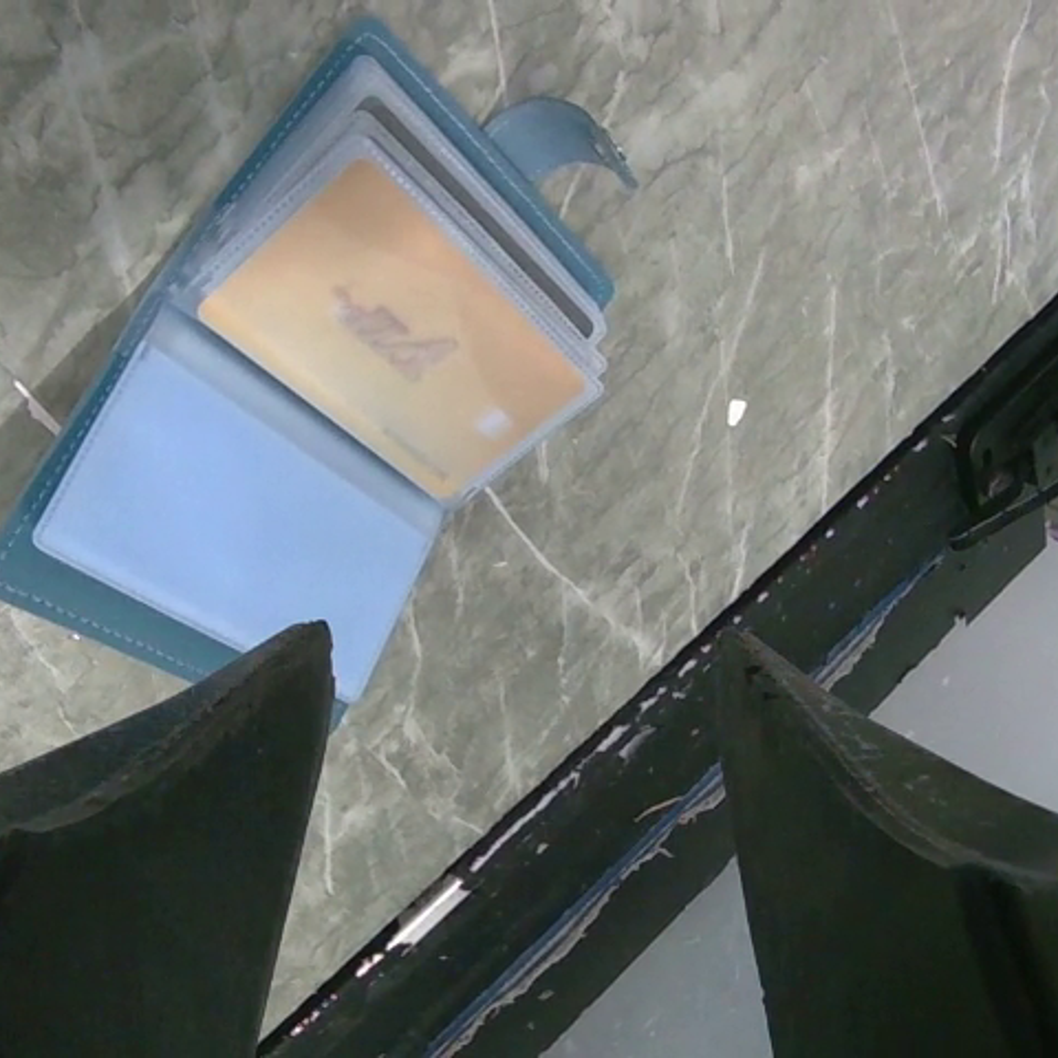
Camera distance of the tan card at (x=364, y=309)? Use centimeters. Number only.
22.5

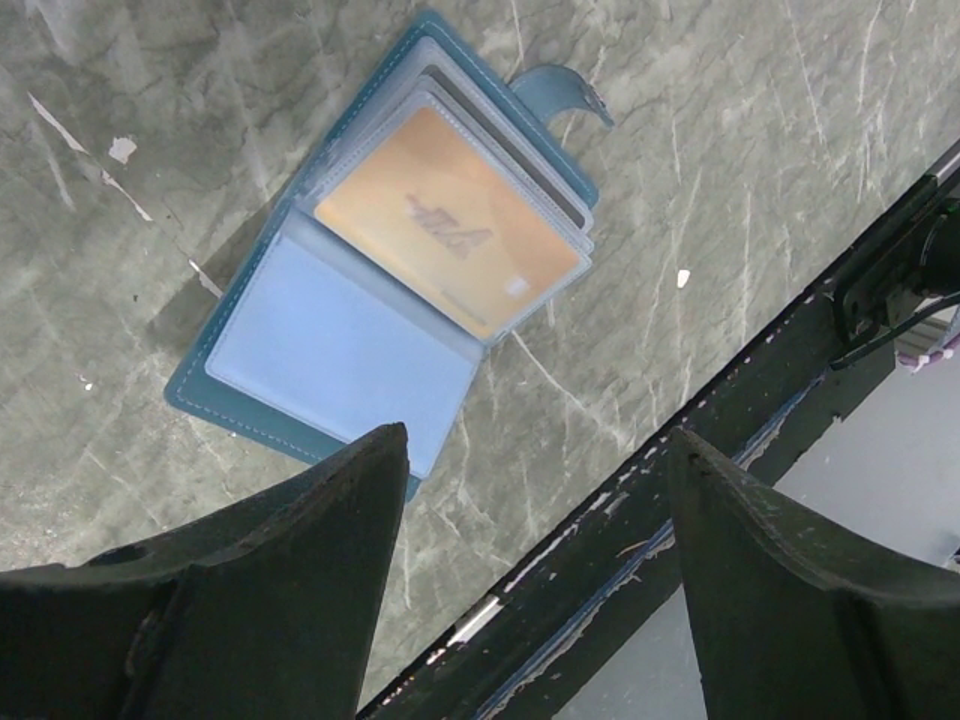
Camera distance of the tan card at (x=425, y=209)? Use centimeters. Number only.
22.4

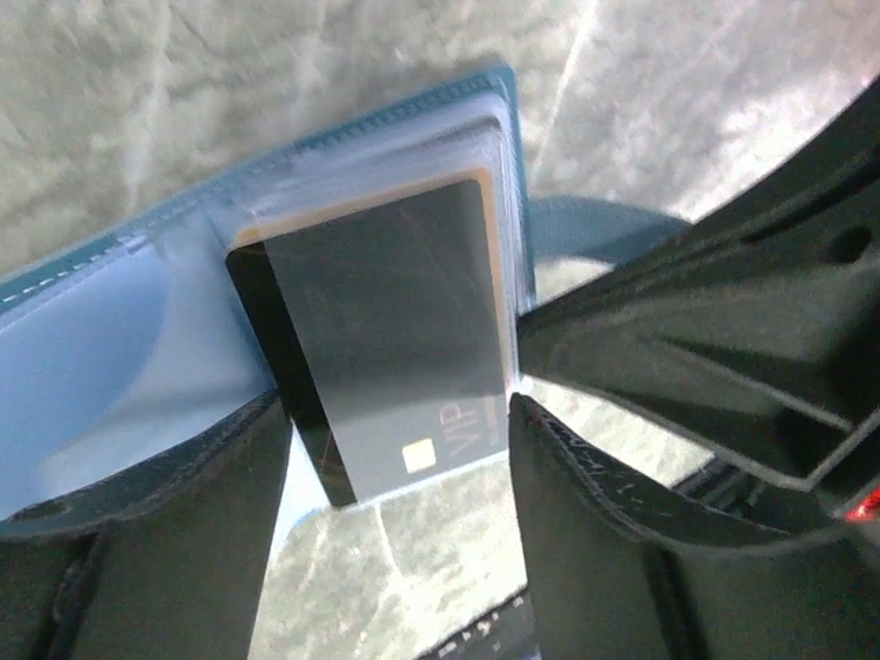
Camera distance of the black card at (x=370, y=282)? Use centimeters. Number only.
12.8

